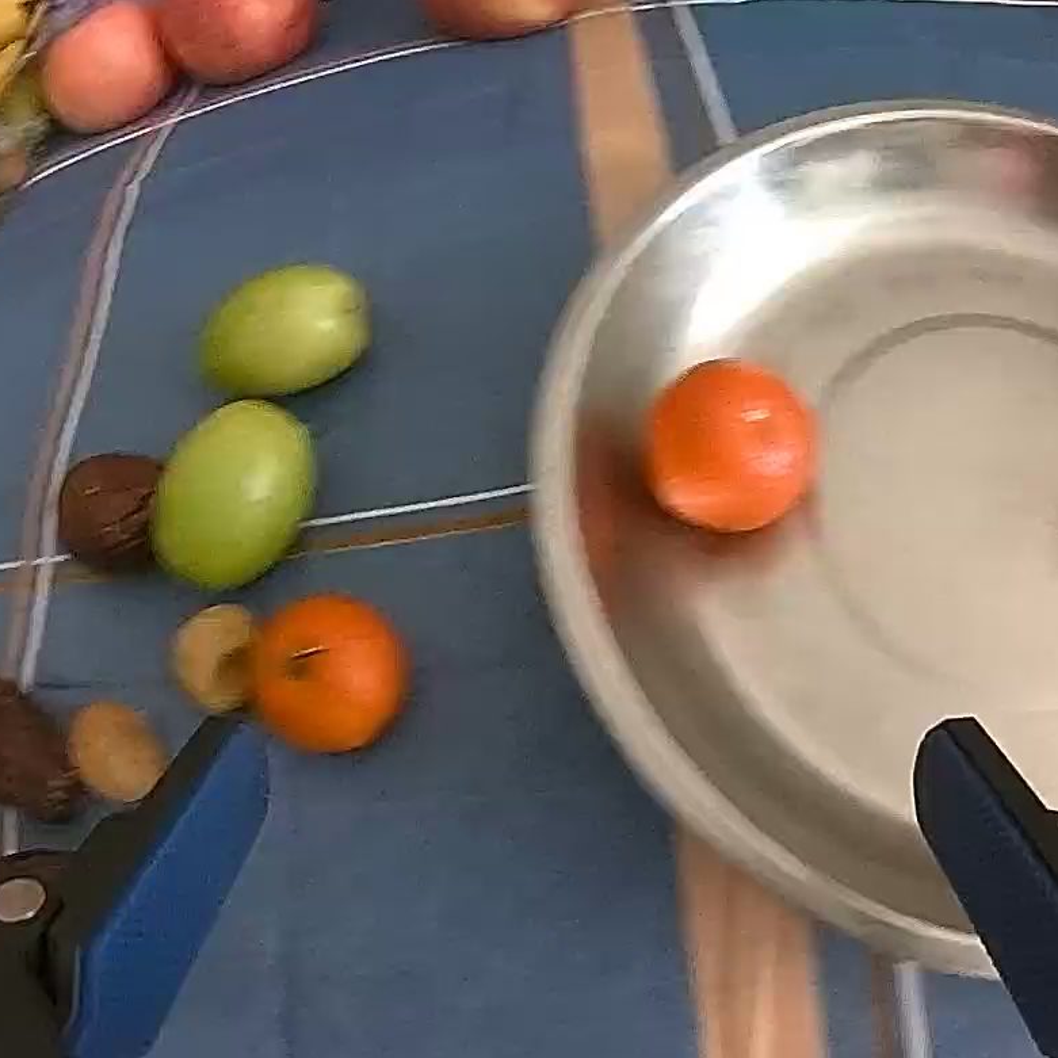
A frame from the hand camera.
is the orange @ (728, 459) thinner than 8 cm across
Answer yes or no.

Yes.

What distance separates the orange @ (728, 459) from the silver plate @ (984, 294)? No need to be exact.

About 11 cm.

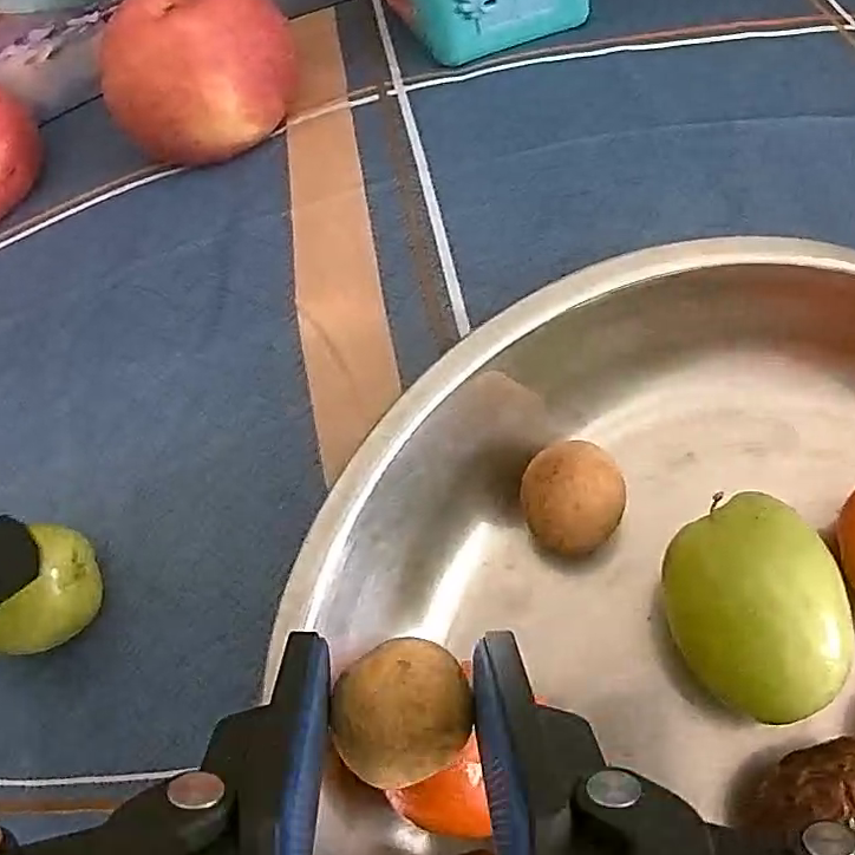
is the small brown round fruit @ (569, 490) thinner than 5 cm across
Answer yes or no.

Yes.

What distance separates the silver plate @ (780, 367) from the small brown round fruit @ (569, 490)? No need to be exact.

About 7 cm.

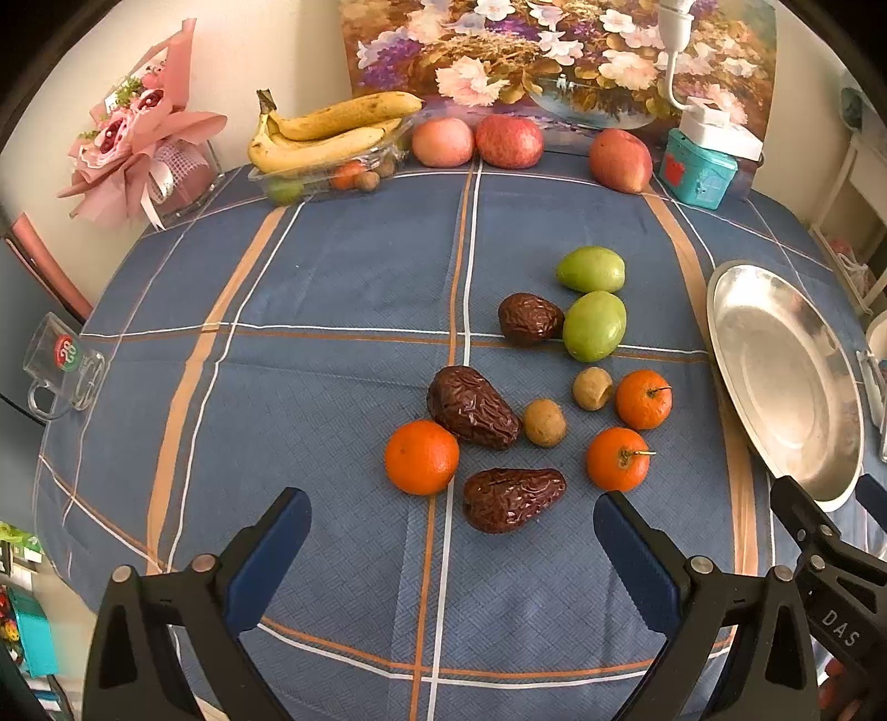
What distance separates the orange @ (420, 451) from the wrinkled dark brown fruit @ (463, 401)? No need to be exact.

About 3 cm.

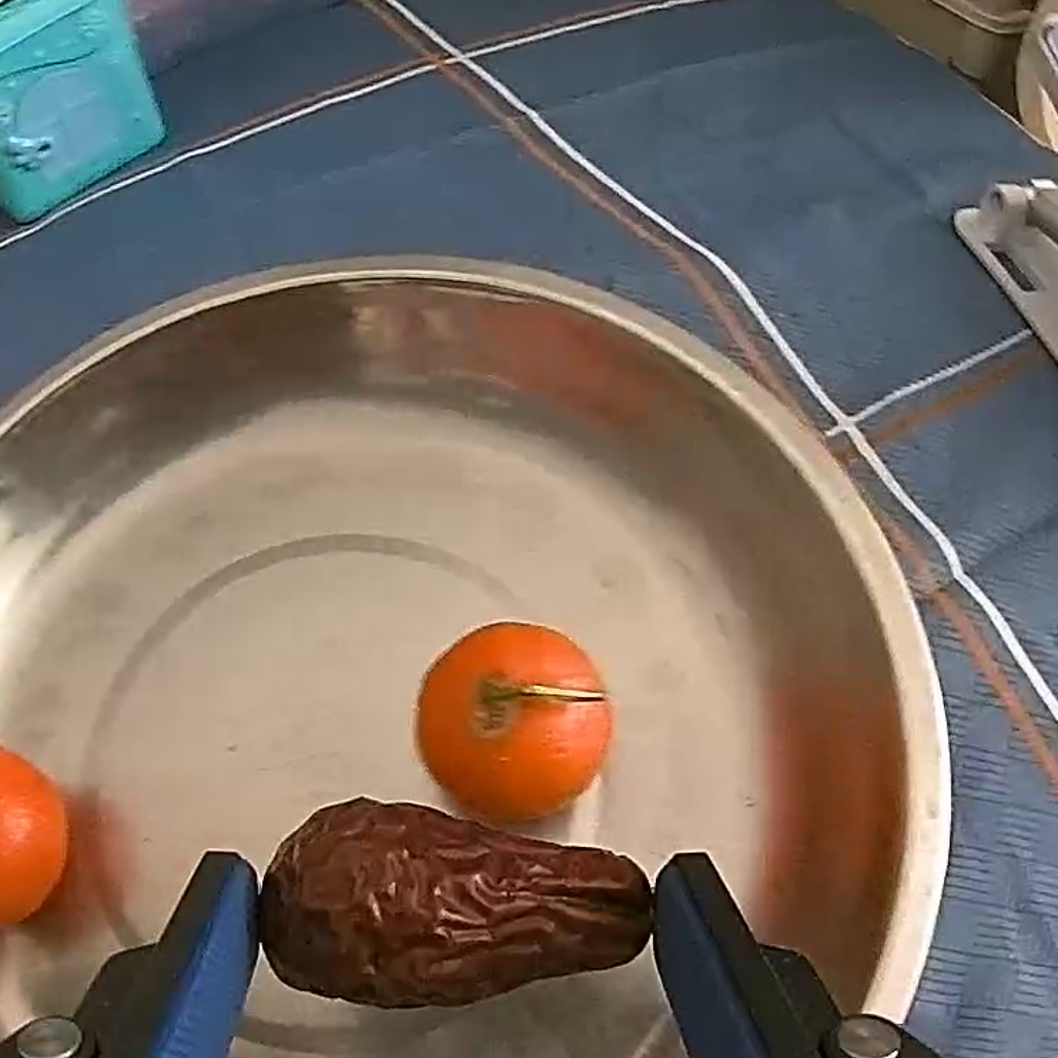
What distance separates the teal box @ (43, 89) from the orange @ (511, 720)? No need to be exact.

About 27 cm.

